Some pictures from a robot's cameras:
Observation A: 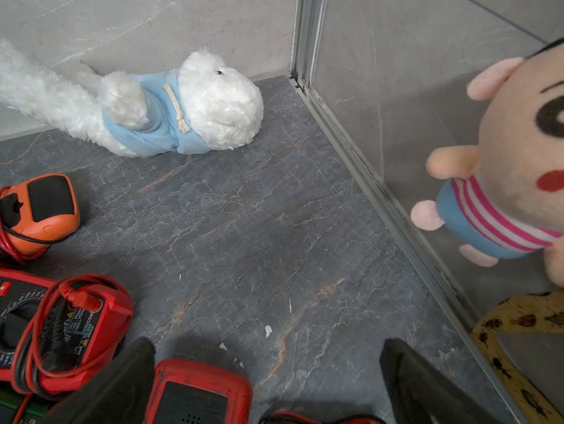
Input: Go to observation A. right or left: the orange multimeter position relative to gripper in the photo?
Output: left
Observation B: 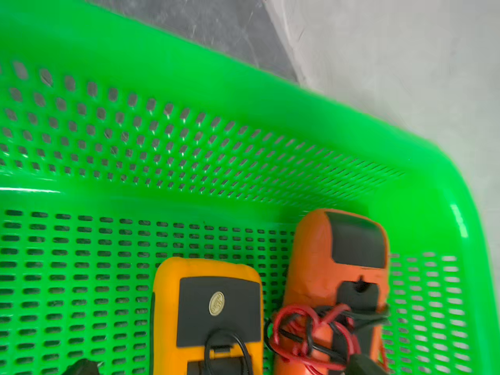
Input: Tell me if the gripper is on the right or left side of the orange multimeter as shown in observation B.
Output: left
